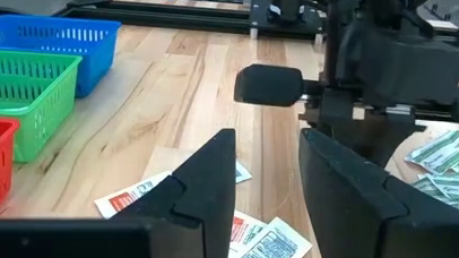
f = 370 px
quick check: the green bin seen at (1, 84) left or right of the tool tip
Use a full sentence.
To bring the tool in line with the green bin seen at (1, 84), nudge it left.
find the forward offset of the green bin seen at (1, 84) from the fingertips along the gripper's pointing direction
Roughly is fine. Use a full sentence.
Along where the gripper points, the separation between its tips and the green bin seen at (1, 84) is 25 cm.
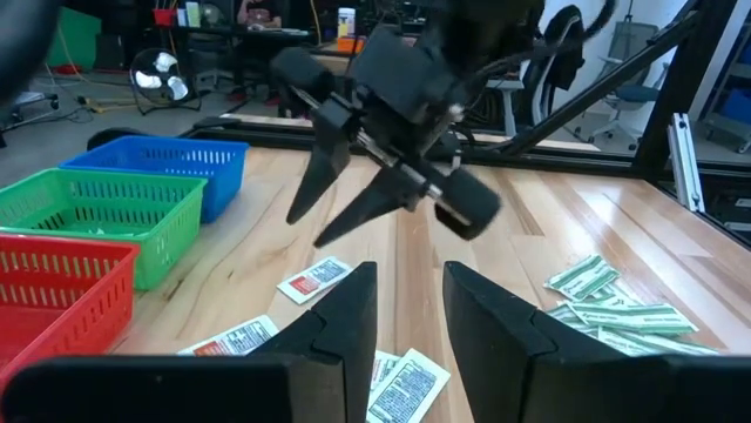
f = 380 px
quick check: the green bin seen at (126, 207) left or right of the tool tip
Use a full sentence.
To bring the tool in line with the green bin seen at (126, 207), nudge it left.
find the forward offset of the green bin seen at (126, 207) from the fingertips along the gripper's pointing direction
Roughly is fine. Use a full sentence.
Along where the gripper points, the separation between its tips and the green bin seen at (126, 207) is 25 cm.
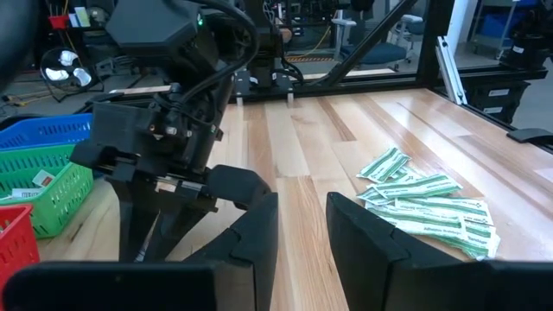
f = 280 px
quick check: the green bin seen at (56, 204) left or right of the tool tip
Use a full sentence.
To bring the tool in line with the green bin seen at (56, 204), nudge it left.
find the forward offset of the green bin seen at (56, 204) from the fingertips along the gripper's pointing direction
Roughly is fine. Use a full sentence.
Along where the gripper points, the separation between its tips and the green bin seen at (56, 204) is 14 cm.
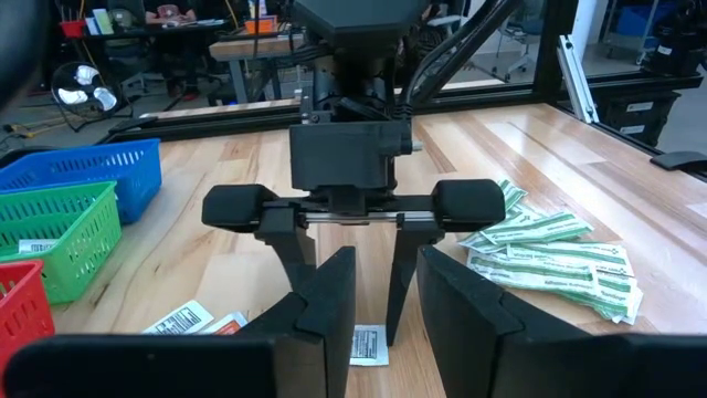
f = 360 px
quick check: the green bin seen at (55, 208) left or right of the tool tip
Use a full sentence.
To bring the tool in line with the green bin seen at (55, 208), nudge it left.
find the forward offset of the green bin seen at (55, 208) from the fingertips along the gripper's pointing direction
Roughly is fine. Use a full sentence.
Along where the gripper points, the separation between its tips and the green bin seen at (55, 208) is 22 cm.
